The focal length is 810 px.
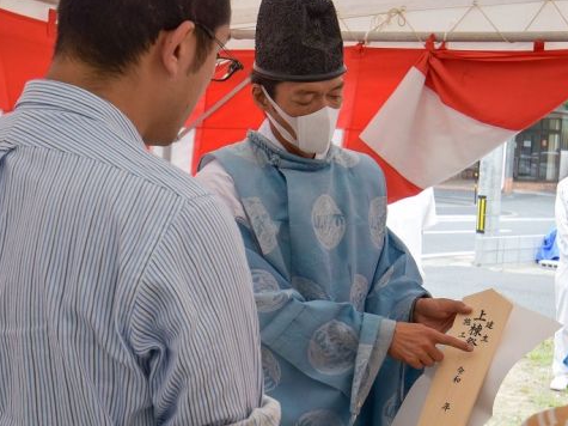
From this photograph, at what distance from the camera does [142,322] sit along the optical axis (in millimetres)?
880

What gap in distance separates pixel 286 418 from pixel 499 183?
10811 mm

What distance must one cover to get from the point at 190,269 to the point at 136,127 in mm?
228

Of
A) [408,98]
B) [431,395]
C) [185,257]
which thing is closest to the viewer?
[185,257]

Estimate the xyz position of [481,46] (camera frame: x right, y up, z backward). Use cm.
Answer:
(72, 60, -294)

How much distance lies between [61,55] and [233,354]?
0.43 m

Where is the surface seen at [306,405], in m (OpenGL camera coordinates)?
(0.05, -0.40, -1.69)

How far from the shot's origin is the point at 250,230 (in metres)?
1.72

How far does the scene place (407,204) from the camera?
476 centimetres

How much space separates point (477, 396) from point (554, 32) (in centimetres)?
159

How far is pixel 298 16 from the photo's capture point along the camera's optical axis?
179 centimetres

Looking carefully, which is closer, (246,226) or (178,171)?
(178,171)

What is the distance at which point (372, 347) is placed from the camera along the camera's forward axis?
1.66m

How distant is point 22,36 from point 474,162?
1640mm

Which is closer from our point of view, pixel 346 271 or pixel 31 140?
pixel 31 140

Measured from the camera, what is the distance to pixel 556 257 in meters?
12.6

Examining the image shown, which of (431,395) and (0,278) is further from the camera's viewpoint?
(431,395)

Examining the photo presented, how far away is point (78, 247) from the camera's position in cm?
88

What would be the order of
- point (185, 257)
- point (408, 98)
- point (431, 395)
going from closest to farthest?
point (185, 257) < point (431, 395) < point (408, 98)

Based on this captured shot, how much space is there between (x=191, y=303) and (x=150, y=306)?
1.8 inches

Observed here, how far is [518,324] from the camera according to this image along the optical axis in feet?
5.24

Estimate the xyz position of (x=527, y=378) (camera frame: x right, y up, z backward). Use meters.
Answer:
(1.93, -1.31, -6.33)

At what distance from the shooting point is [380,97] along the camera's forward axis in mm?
3038
